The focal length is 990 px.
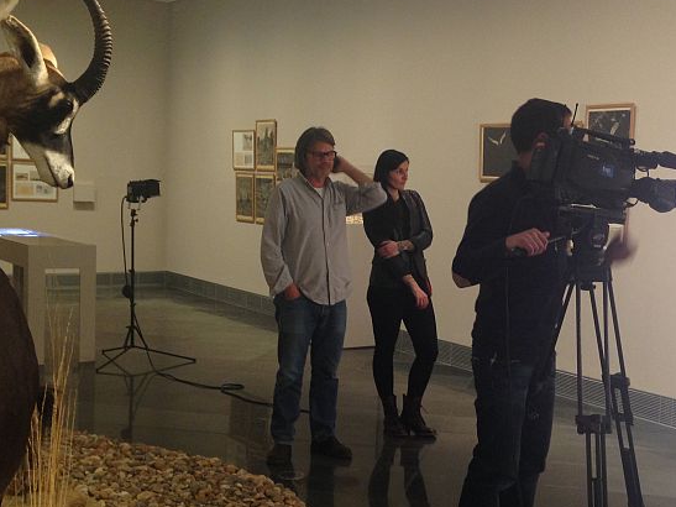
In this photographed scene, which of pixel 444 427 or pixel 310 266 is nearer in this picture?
pixel 310 266

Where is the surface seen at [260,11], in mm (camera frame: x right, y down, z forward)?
(-992, -3100, 13023)

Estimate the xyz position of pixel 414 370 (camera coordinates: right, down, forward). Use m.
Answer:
(0.53, 0.80, 6.77)

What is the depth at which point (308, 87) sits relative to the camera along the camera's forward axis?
12.0 metres

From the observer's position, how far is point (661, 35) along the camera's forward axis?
731cm

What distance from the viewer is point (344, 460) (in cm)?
608

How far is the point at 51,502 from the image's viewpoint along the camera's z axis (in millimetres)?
3241

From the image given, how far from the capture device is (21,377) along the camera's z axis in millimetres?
2273

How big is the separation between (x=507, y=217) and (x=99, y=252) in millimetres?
11714

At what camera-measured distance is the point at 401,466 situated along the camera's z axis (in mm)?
6005

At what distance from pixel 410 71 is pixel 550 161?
22.3 ft

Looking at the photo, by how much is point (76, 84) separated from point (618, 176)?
1952 mm

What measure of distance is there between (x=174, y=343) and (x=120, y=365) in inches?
53.1

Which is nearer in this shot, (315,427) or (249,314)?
(315,427)

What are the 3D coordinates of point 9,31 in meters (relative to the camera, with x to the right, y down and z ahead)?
(-1.08, -0.73, 3.38)

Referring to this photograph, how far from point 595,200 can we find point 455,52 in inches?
243

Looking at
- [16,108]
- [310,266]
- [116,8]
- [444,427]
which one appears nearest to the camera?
[16,108]

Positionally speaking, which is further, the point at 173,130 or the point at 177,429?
the point at 173,130

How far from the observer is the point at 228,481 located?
5485 millimetres

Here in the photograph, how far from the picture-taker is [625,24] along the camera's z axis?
25.0 ft

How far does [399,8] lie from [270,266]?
17.4 ft

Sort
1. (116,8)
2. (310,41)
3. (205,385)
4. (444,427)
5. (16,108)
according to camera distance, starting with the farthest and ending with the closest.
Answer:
(116,8), (310,41), (205,385), (444,427), (16,108)

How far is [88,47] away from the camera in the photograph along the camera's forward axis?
47.9 feet
